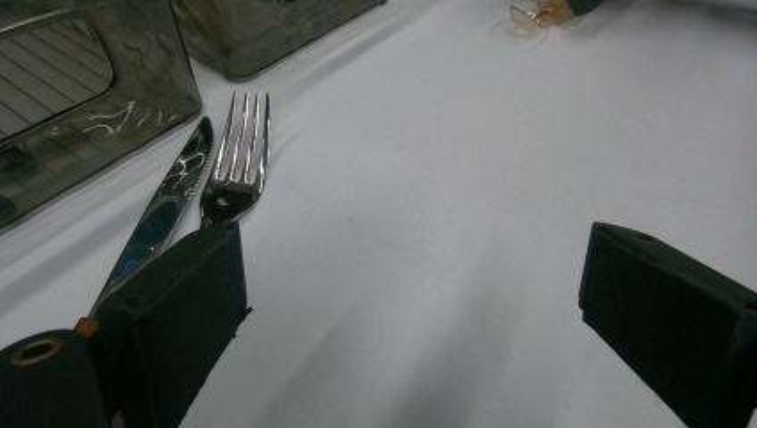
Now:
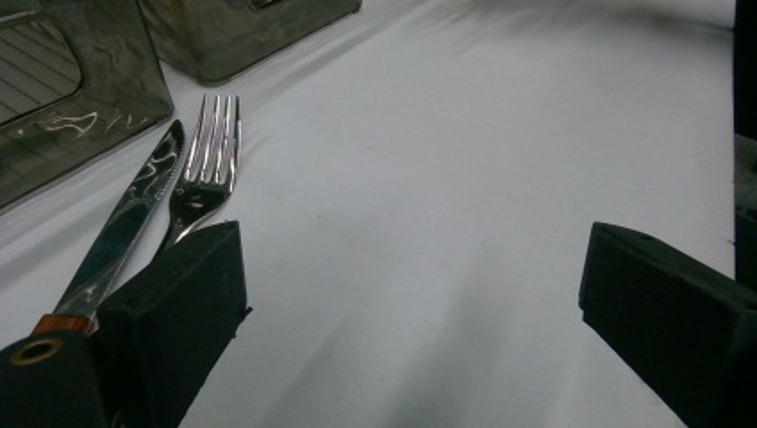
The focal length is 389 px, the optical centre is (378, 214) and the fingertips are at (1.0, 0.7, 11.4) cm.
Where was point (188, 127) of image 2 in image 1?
[216, 124]
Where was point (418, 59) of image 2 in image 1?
[449, 53]
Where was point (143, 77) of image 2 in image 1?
[173, 74]
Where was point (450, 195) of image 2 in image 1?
[484, 196]
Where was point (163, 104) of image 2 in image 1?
[192, 100]
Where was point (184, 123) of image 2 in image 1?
[213, 121]
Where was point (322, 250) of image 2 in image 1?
[354, 254]
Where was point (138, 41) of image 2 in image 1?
[168, 37]
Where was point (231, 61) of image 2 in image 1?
[259, 56]
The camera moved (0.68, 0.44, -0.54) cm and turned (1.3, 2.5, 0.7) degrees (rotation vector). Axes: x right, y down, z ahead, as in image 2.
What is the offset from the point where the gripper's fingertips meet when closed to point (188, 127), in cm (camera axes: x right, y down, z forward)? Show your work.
Same point in image 1: (216, 124)
Lens distortion: small
Corrected for the turn = (216, 124) rotated by (-1.3, -2.5, -0.7) degrees = (196, 134)
Parallax in x = 196 - 188 = 8 px, too small to triangulate
Depth by eye ≈ 19.3 cm
Right of the camera = (x - centre x) * depth / focal length = (188 - 378) * 19.3 / 389 = -9.4 cm
Down from the camera = (y - centre y) * depth / focal length = (127 - 214) * 19.3 / 389 = -4.3 cm
Offset = (right, down, depth) - fingertips = (-9.4, -4.3, 19.3) - (1.0, 0.7, 11.4) = (-10.4, -5.0, 7.9) cm
Between the fingers? no
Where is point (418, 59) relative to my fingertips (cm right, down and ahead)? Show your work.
Same point in image 1: (449, 53)
Lens distortion: small
Corrected for the turn = (449, 53) rotated by (-1.3, -2.5, -0.7) degrees = (429, 64)
Parallax in x = 429 - 418 = 11 px
Pixels from centre = 429 - 378 = 51 px
Depth = (focal length * move right - pixels from centre * move ahead) / parallax = (389 * 0.68 - 51 * (-0.54)) / 11 = (264.52 - (-27.54)) / 11 = 292.06 / 11 = 26.6 cm
Right of the camera = (x - centre x) * depth / focal length = (418 - 378) * 26.6 / 389 = 2.7 cm
Down from the camera = (y - centre y) * depth / focal length = (59 - 214) * 26.6 / 389 = -10.6 cm
Offset = (right, down, depth) - fingertips = (2.7, -10.6, 26.6) - (1.0, 0.7, 11.4) = (1.7, -11.3, 15.2) cm
Between the fingers? no
